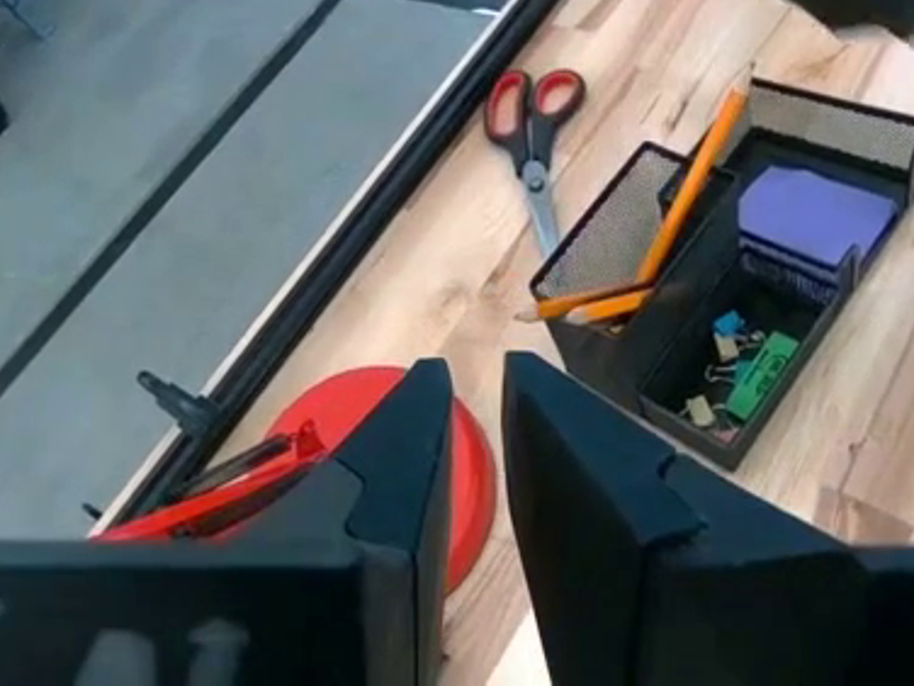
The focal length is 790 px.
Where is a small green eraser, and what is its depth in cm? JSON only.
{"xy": [774, 356], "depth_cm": 40.8}
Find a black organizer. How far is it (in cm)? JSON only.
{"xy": [805, 130], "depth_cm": 46.8}
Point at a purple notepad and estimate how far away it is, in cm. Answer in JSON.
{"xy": [810, 215], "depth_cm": 44.9}
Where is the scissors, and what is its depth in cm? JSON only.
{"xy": [531, 105], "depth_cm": 58.9}
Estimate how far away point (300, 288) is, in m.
0.55
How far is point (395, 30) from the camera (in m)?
2.13
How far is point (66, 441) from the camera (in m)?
1.72
